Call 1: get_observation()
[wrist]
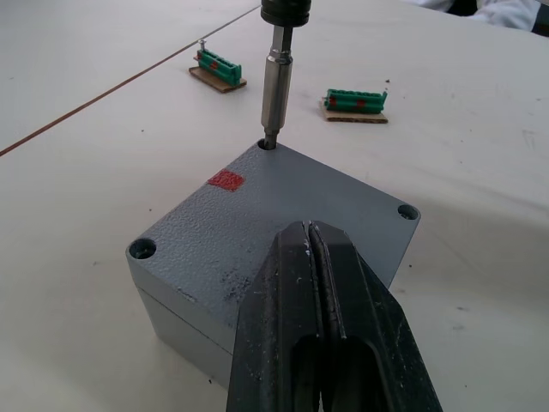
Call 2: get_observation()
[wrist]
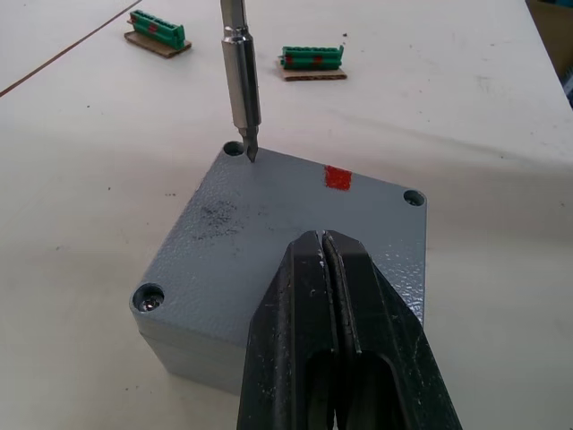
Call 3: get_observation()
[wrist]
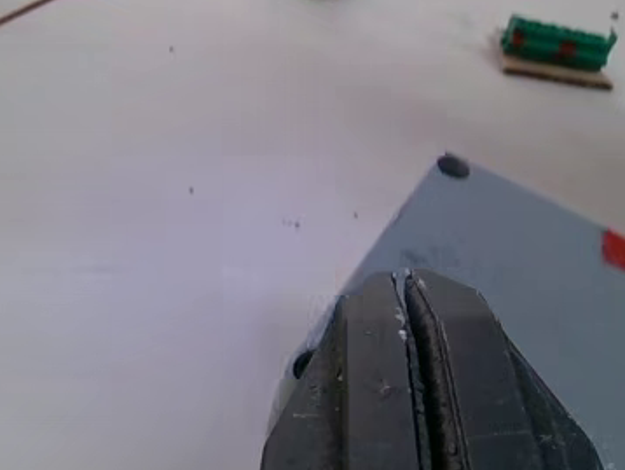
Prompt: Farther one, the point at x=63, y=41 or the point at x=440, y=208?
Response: the point at x=63, y=41

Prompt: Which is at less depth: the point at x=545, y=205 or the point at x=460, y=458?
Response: Closer: the point at x=460, y=458

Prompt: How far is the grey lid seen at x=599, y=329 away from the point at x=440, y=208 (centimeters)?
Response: Straight line: 3.9 centimeters.

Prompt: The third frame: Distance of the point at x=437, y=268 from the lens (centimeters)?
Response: Roughly 12.8 centimeters from the viewpoint.

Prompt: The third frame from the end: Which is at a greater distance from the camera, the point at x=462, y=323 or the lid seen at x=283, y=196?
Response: Probably the point at x=462, y=323.

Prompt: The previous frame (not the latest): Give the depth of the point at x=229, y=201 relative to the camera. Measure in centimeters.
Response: Its depth is about 11.2 centimeters.

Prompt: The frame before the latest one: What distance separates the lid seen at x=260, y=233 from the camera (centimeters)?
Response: I'd say 10.7 centimeters.

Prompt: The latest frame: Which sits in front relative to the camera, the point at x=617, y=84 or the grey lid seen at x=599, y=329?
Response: The grey lid seen at x=599, y=329 sits closer.

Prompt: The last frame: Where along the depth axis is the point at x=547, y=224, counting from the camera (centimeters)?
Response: Roughly 14.2 centimeters.

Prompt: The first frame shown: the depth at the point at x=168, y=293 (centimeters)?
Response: 9.9 centimeters or so.

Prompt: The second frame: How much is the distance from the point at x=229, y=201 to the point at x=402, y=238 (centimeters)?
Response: Best guess: 5.5 centimeters.

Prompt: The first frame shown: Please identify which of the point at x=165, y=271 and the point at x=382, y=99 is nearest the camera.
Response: The point at x=165, y=271 is closer to the camera.

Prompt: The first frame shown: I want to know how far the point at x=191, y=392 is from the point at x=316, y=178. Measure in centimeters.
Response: They're about 9.4 centimeters apart.

